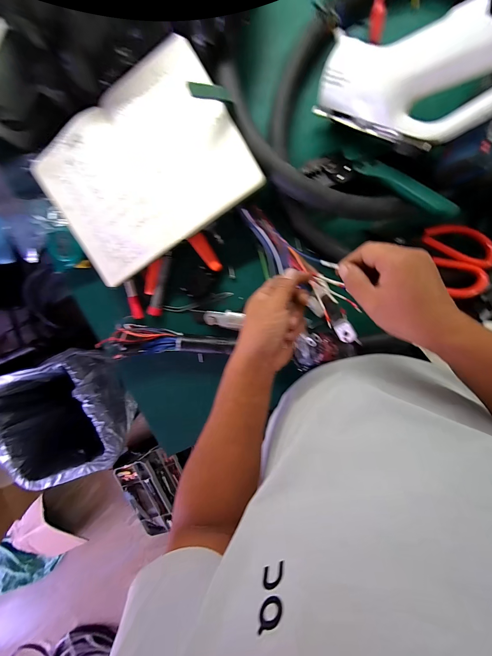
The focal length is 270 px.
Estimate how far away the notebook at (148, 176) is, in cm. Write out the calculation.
Edge pixels: (60, 214), (224, 104)
Actual span ≈ 28.3 cm
Apparent span = √((224 - 60)² + (214 - 104)²) = 197 px
Depth = focal length · actual span / apparent span = 270 · 28.3 / 197 = 38.8 cm
